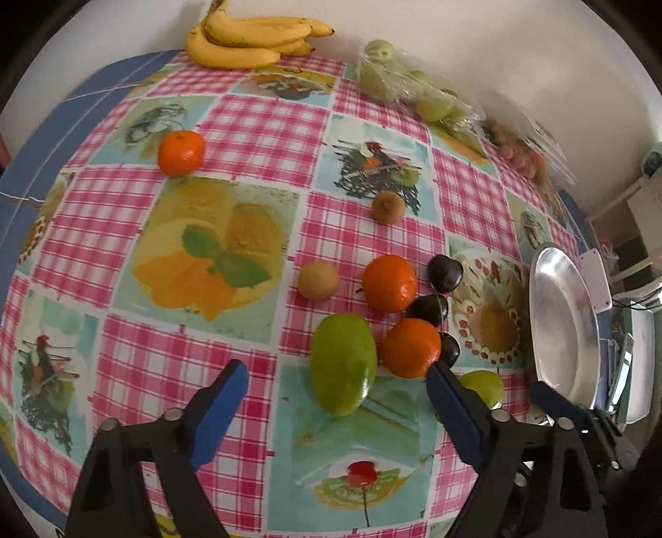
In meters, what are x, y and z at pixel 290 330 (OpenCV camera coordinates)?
(-0.026, 0.023, 0.148)

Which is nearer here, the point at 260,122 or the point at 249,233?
the point at 249,233

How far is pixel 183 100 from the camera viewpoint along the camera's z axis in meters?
0.183

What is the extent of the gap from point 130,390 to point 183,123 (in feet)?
0.770

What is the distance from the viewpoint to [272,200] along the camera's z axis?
173 millimetres

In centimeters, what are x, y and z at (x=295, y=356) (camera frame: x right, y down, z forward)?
(-2.3, 3.8, 14.4)

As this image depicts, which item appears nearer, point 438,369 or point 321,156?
point 438,369

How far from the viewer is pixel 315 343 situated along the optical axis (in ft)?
0.412

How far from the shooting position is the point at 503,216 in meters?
0.249

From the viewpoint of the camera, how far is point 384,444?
5.46 inches

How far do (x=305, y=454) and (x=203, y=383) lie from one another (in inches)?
2.82

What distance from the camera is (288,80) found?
23.2 centimetres

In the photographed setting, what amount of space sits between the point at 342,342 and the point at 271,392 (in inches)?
2.07

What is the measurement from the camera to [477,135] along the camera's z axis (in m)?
0.316

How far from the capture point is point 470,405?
0.072 m

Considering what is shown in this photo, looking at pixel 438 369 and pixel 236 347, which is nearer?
pixel 438 369

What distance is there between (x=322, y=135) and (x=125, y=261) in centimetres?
19.8

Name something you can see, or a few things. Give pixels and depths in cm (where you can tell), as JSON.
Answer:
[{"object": "green mango", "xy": [343, 363], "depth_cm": 11.9}, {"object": "empty metal plate", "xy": [562, 326]}, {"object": "lone orange", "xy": [181, 152], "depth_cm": 13.6}]
